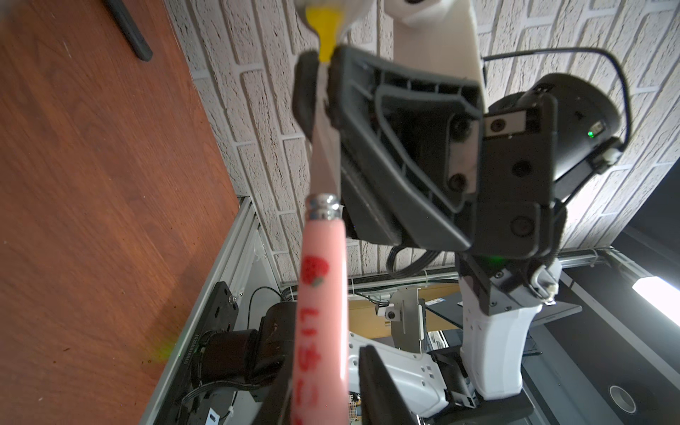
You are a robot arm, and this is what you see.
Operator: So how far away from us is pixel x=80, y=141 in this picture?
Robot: 17.2cm.
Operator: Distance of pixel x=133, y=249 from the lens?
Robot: 20.9cm.
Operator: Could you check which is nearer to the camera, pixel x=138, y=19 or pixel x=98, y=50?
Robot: Pixel x=98, y=50.
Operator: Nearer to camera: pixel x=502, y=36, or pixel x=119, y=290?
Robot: Pixel x=119, y=290.
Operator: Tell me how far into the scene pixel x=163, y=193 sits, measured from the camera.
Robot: 24.6cm.
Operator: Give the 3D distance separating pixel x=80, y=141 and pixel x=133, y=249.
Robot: 8.7cm.
